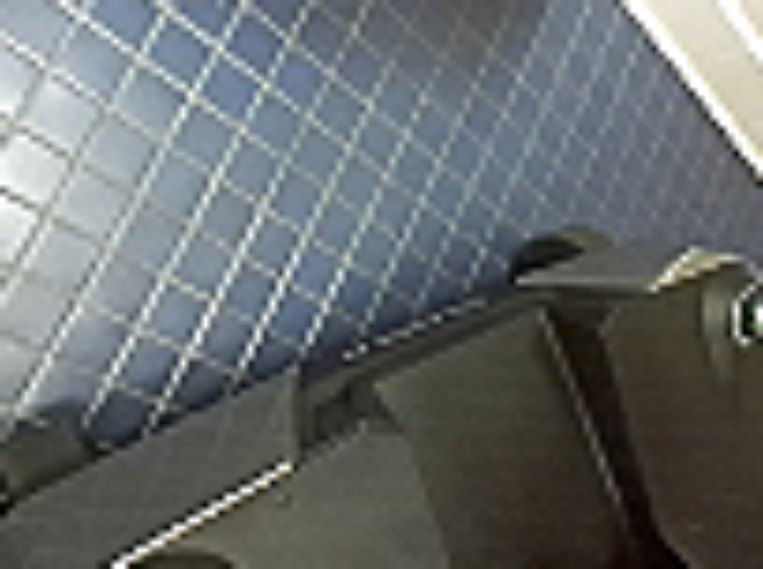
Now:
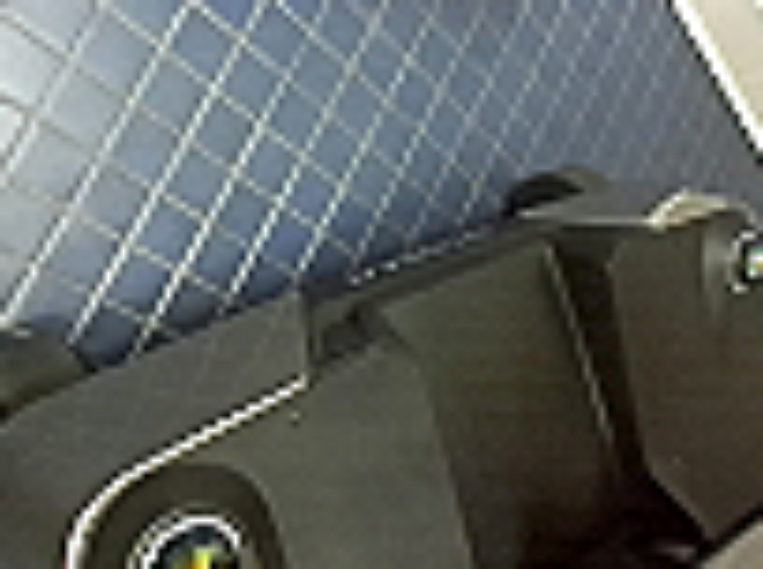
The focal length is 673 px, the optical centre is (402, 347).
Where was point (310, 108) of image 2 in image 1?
[311, 189]
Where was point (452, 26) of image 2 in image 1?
[446, 101]
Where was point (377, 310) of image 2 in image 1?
[371, 386]
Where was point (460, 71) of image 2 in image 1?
[459, 141]
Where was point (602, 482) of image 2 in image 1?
[613, 550]
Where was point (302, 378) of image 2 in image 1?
[288, 461]
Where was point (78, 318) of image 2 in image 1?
[93, 400]
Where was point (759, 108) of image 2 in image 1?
out of view
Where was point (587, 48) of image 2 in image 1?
[586, 110]
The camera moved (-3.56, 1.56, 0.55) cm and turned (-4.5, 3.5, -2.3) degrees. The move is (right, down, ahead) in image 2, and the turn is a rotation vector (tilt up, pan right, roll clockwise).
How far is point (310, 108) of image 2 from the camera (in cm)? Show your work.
In image 1: (311, 189)
Lens distortion: small
Without the rotation = (311, 189) rotated by (4.5, -3.5, 2.3) degrees = (274, 126)
Shift in x = 274 - 310 = -36 px
Pixels from centre = 274 - 402 = -128 px
Depth = (focal length * move right - pixels from centre * move ahead) / shift = (673 * (-3.56) - (-128) * 0.55) / (-36) = (-2395.88 - (-70.4)) / (-36) = -2325.48 / (-36) = 64.6 cm
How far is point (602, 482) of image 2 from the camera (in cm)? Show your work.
In image 1: (613, 550)
Lens distortion: small
Without the rotation = (613, 550) rotated by (4.5, -3.5, 2.3) degrees = (558, 498)
Shift in x = 558 - 602 = -44 px
Pixels from centre = 558 - 402 = 156 px
Depth = (focal length * move right - pixels from centre * move ahead) / shift = (673 * (-3.56) - 156 * 0.55) / (-44) = (-2395.88 - 85.8) / (-44) = -2481.68 / (-44) = 56.4 cm
